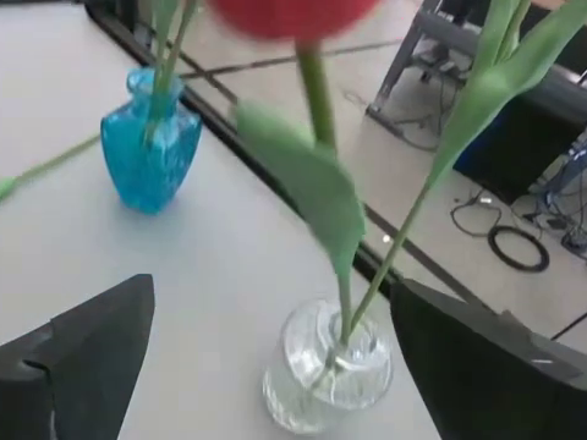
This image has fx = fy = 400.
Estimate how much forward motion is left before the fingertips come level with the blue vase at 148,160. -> ~226 mm.
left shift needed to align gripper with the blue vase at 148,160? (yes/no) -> Yes.
